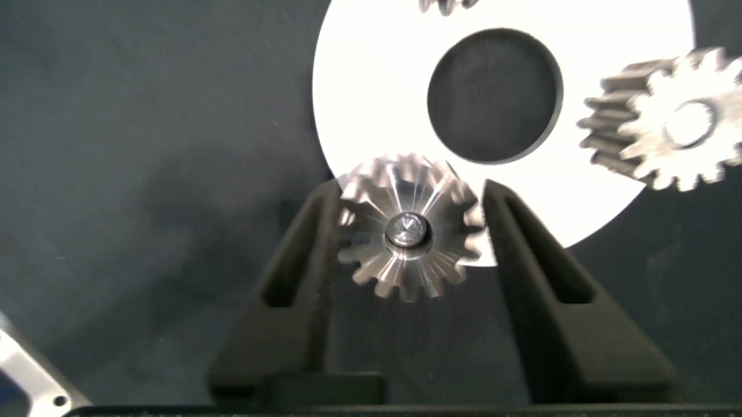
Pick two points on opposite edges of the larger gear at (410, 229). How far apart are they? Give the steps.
Real size ≈ 4.8 cm
Edges: (407, 301), (414, 155)
Apparent size = sqrt((414 - 407)^2 + (301 - 155)^2) = 146 px
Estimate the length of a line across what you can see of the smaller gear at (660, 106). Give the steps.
Real size ≈ 3.9 cm
Edges: (660, 60), (660, 188)
Apparent size = 188 - 60 = 128 px
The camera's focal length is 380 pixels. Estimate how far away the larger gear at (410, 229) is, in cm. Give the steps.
Depth = focal length * real size / apparent size = 380 * 4.8 / 146 = 12.5 cm
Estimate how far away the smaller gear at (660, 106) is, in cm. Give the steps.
Depth = focal length * real size / apparent size = 380 * 3.9 / 128 = 11.6 cm
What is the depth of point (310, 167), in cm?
16.0
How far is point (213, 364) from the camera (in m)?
0.066
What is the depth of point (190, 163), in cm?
16.4
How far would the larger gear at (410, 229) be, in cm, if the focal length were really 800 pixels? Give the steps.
Depth = focal length * real size / apparent size = 800 * 4.8 / 146 = 26.3 cm
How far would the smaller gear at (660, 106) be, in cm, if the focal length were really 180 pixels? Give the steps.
Depth = focal length * real size / apparent size = 180 * 3.9 / 128 = 5.5 cm
